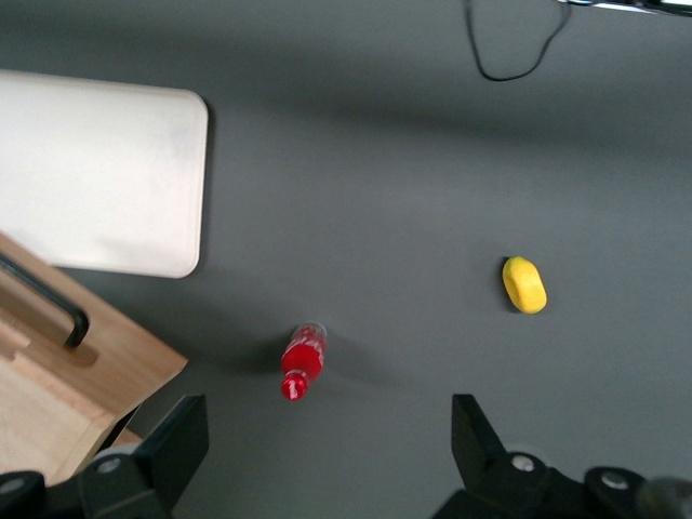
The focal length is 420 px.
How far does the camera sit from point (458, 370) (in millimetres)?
653

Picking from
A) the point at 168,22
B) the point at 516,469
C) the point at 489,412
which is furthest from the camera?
the point at 489,412

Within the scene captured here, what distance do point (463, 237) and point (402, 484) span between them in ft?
1.355

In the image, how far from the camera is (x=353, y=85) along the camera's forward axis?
60.2cm

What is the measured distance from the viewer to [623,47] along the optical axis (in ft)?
1.965

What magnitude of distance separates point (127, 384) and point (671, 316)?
2.483 ft

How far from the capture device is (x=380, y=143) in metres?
0.612

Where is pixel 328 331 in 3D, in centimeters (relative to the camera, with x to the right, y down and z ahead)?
(-3.5, 11.0, 64.4)

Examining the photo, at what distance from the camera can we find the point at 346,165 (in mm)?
615

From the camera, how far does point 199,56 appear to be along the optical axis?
1.953 ft

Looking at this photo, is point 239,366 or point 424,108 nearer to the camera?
point 424,108

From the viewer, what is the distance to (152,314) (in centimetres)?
64.0

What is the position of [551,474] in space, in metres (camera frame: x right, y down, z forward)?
(0.046, 0.049, 0.094)

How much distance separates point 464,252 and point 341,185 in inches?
8.33

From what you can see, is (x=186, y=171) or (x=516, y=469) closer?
(x=516, y=469)

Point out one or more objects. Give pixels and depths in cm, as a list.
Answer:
- beige tray (103, 174): 61.4 cm
- small red bottle (304, 360): 50.8 cm

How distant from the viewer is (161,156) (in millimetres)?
611

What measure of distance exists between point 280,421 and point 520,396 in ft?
1.259
